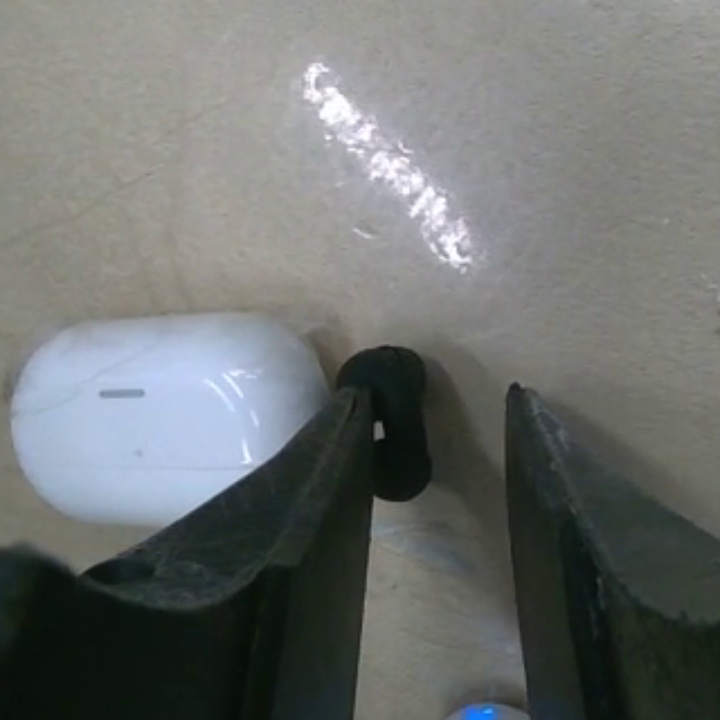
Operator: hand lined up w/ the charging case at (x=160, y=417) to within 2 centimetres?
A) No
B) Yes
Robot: A)
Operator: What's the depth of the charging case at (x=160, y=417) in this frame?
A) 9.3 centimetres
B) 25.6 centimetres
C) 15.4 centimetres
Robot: C)
